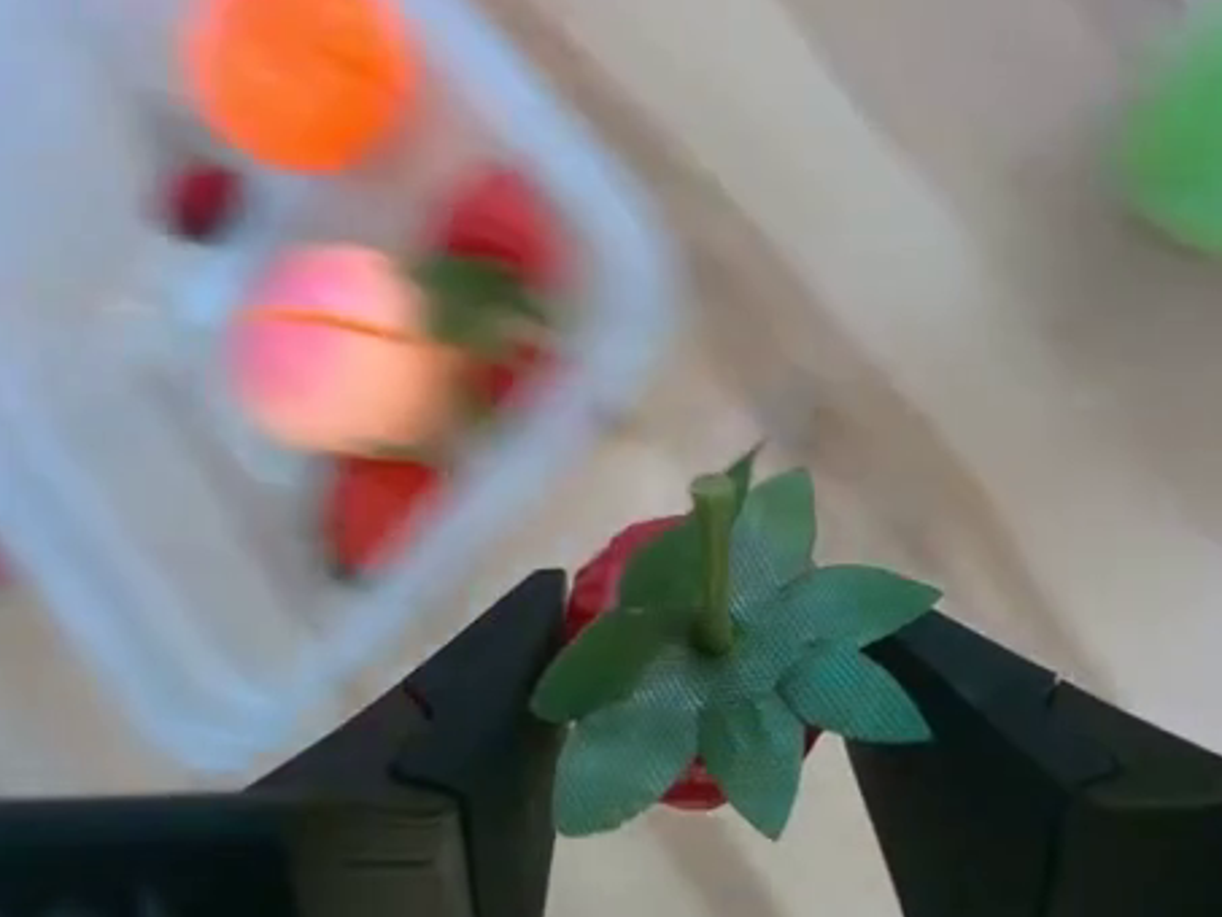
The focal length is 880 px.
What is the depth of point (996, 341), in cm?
19.1
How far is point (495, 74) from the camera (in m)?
0.23
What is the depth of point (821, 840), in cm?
22.1
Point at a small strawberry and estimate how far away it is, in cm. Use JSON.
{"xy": [500, 227], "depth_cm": 21.3}
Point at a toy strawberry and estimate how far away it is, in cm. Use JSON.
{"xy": [710, 667], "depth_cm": 8.1}
